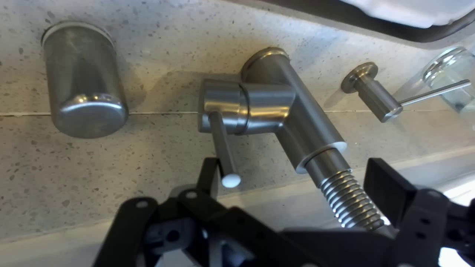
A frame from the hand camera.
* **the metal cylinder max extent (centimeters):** 7.7
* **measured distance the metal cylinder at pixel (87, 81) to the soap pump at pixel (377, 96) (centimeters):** 31.9
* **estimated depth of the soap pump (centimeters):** 34.1
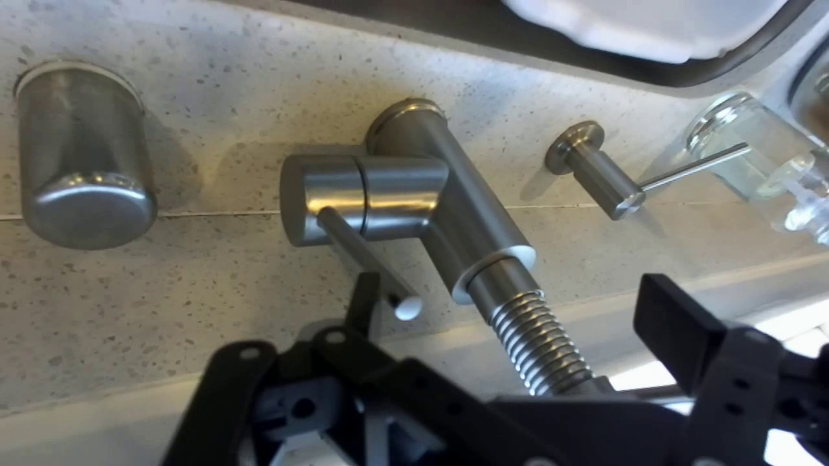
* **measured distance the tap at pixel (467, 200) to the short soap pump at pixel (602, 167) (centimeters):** 17.1
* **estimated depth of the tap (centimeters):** 24.0
